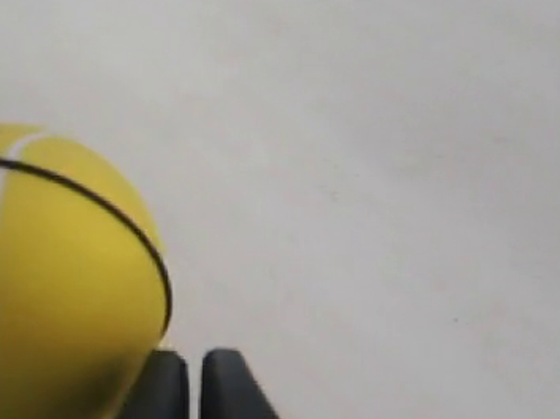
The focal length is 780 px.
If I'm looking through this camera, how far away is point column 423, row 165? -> about 44.2 cm
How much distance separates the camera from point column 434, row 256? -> about 38.8 cm
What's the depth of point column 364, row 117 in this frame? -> about 48.9 cm
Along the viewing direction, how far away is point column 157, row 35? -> about 64.4 cm
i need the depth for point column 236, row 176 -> about 47.0 cm
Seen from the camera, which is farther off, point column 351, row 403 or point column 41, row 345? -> point column 351, row 403
